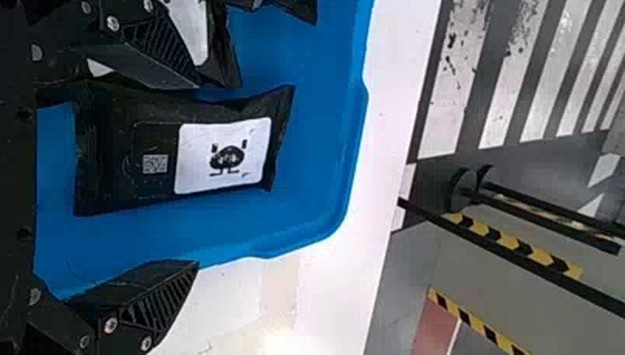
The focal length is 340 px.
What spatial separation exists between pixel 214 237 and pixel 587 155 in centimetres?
574.1

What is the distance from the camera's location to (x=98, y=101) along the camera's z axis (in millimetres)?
175

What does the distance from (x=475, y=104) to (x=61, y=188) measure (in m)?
2.254

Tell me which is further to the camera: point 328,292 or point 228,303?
point 328,292

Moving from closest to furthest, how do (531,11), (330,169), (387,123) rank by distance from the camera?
(330,169) < (387,123) < (531,11)

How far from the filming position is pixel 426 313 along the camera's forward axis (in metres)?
2.740

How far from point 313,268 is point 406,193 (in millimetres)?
1634

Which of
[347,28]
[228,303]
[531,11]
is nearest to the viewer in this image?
[347,28]

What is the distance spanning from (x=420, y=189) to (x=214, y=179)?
1917 mm

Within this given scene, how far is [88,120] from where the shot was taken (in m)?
0.178

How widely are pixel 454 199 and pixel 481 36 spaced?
1037 mm

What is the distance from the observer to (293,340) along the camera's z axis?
0.415 metres

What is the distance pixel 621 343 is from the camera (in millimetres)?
1705

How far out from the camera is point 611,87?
13.489 ft

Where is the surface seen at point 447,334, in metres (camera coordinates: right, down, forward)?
(1.317, 1.522, 3.227)

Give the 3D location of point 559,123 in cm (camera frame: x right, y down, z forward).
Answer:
(245.6, -53.9, 325.7)

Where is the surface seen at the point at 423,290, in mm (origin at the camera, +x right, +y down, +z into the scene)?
(845, 863, 2541)

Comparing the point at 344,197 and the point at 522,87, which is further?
the point at 522,87

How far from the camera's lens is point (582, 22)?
107.06 inches

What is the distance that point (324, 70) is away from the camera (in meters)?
0.243

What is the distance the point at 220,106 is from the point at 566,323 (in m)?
2.426

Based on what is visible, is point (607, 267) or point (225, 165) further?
point (607, 267)

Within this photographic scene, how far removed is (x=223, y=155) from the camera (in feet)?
0.731
